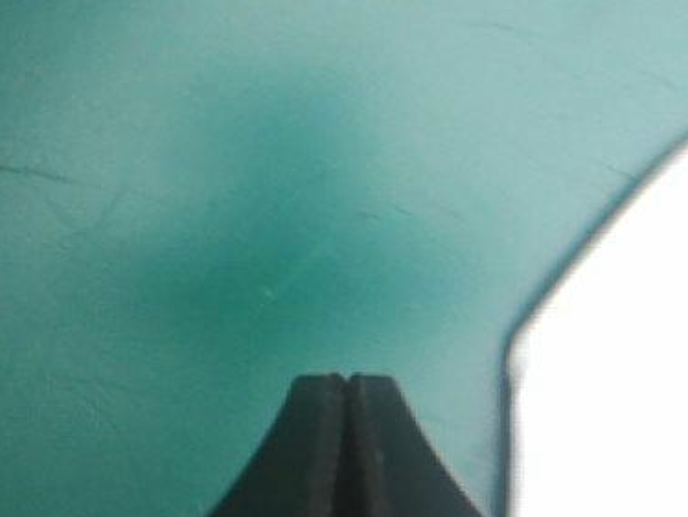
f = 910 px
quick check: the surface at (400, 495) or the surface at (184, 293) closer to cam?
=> Looking at the surface at (400, 495) and the surface at (184, 293), what sits nearer the lens is the surface at (400, 495).
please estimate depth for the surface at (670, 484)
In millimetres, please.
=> Judging by eye, the surface at (670, 484) is 208 millimeters from the camera.
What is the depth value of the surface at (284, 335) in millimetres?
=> Along the camera's viewing axis, the surface at (284, 335) is 199 millimeters out.
